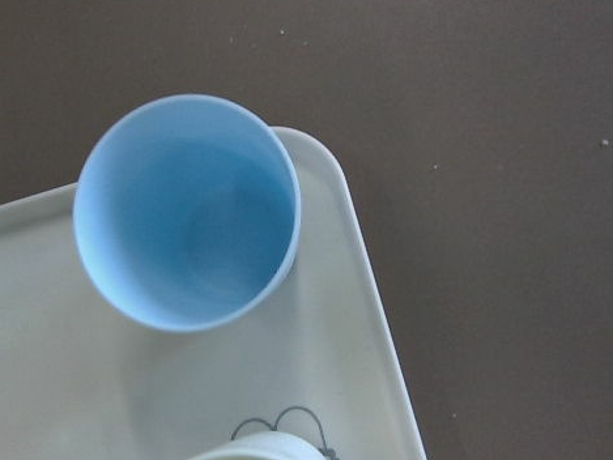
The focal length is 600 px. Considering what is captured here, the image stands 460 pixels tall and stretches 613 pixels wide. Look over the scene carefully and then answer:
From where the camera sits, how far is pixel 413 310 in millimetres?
267

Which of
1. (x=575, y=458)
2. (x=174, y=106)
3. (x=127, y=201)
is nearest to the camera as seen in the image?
(x=174, y=106)

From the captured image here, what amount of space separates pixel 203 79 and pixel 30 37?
0.096m

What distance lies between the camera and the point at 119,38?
297 mm

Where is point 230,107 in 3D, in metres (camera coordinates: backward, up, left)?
(-0.195, 0.040, 0.025)

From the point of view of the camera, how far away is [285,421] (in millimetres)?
264

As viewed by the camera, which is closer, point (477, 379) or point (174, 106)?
point (174, 106)

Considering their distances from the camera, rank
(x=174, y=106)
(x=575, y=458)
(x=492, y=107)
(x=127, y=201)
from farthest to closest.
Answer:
1. (x=492, y=107)
2. (x=575, y=458)
3. (x=127, y=201)
4. (x=174, y=106)

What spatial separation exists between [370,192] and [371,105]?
41 millimetres

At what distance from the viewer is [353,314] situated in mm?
267

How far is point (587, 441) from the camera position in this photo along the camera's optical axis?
25.4 centimetres

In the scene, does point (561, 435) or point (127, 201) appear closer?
point (127, 201)

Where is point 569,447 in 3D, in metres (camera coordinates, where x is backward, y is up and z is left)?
(-0.254, -0.089, -0.107)

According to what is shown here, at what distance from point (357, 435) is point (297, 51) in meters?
0.177

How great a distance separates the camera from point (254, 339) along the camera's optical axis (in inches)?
10.61

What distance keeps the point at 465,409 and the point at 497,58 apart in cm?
15.6

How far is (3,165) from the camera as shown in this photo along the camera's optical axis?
0.294 m

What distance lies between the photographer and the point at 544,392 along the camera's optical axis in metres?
0.257

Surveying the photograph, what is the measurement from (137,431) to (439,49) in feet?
0.728

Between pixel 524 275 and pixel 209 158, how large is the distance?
0.142m

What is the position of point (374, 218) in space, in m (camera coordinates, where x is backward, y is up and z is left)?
(-0.274, 0.005, -0.030)

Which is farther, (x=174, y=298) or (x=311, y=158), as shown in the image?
(x=311, y=158)

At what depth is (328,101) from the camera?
11.15 inches
